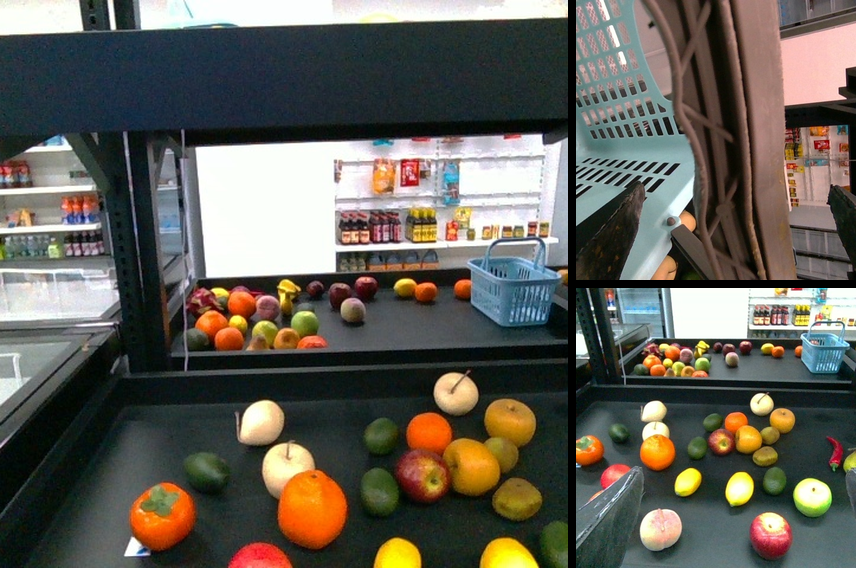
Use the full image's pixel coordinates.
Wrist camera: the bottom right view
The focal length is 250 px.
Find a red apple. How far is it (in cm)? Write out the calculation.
Position in the image: (771, 536)
Endpoints: (749, 536), (791, 536)
Span in pixels = 791 - 749 = 42 px
Physical span ≈ 8.0 cm
Depth = focal length * physical span / span in pixels = 250 * 8.0 / 42 = 47.6 cm
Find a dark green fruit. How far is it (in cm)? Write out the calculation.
Position in the image: (774, 481)
Endpoints: (772, 495), (777, 467)
Span in pixels = sqrt((777 - 772)^2 + (495 - 467)^2) = 28 px
Physical span ≈ 7.2 cm
Depth = focal length * physical span / span in pixels = 250 * 7.2 / 28 = 64.3 cm
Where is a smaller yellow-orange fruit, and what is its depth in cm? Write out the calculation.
Position in the image: (688, 482)
Endpoints: (675, 494), (699, 471)
Span in pixels = sqrt((699 - 675)^2 + (494 - 471)^2) = 33 px
Physical span ≈ 8.2 cm
Depth = focal length * physical span / span in pixels = 250 * 8.2 / 33 = 62.1 cm
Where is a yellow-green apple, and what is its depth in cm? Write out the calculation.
Position in the image: (811, 497)
Endpoints: (812, 478), (812, 517)
Span in pixels = 517 - 478 = 39 px
Physical span ≈ 8.8 cm
Depth = focal length * physical span / span in pixels = 250 * 8.8 / 39 = 56.4 cm
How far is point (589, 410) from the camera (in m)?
1.00
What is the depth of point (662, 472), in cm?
69.8
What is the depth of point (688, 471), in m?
0.64
